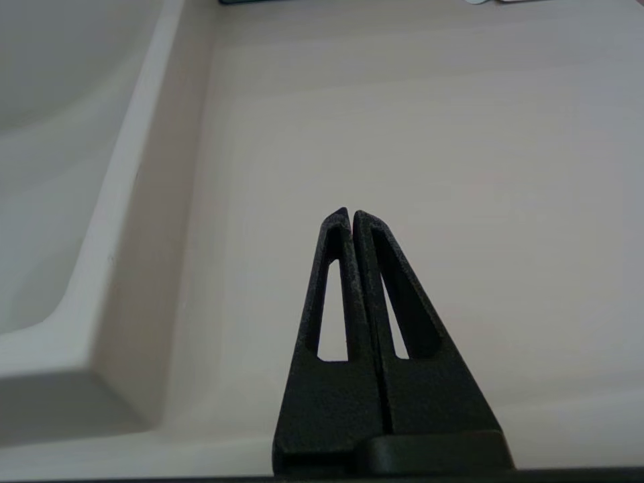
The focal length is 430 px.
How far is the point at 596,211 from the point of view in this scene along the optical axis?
236mm

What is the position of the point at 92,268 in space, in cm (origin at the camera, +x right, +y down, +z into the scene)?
(-8.8, 1.0, 16.6)

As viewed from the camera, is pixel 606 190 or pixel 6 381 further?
pixel 606 190

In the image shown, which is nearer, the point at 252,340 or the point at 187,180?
the point at 252,340

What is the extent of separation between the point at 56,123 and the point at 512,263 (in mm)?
388

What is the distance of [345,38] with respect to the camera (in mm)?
370

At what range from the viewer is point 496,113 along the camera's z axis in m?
0.294

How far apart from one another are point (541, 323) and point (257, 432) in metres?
0.136

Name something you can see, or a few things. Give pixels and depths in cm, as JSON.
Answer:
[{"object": "counter", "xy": [463, 134], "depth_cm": 28.3}]

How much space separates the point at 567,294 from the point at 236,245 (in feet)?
0.562

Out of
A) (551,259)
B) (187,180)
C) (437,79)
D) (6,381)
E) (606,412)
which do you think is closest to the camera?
(6,381)

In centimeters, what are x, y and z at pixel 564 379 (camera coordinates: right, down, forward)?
(10.3, 5.9, 18.2)

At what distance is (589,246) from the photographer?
22.2 cm

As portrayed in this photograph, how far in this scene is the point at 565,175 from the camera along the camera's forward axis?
0.834ft

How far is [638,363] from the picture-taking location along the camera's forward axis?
0.183 m

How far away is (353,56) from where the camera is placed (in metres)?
0.352

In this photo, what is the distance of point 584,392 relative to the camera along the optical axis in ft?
0.583

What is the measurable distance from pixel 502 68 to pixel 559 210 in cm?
14.6
